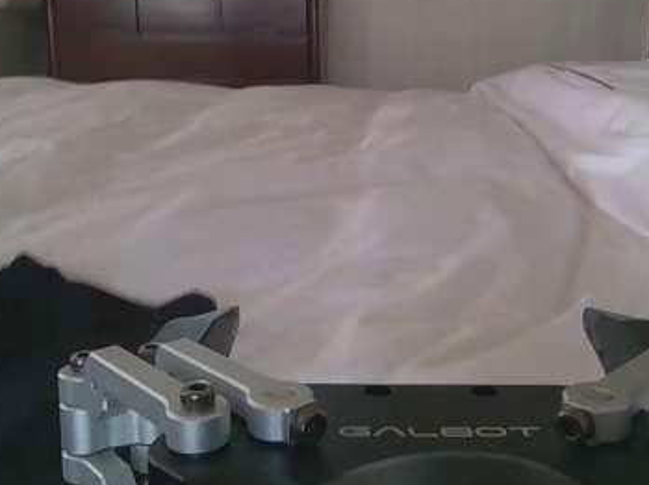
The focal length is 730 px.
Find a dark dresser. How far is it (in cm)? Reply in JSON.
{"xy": [229, 30], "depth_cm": 299.9}
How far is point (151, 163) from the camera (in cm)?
84.2
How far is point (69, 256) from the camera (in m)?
0.544
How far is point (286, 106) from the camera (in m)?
1.229
